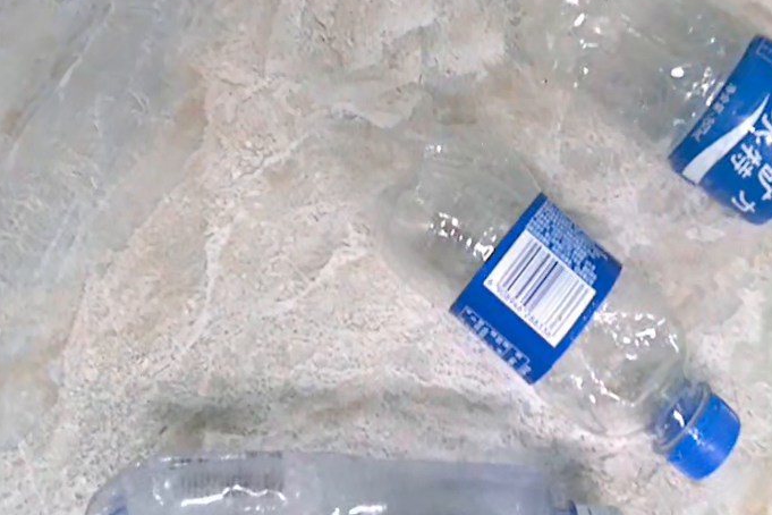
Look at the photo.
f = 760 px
> Which way does the blue-capped bottle at (578, 328) need to move, left or right, to be horizontally centred in the photo? Format: JSON
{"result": "left"}
> Does the blue-capped bottle at (578, 328) have a width smaller than 2 cm? Format: JSON
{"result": false}
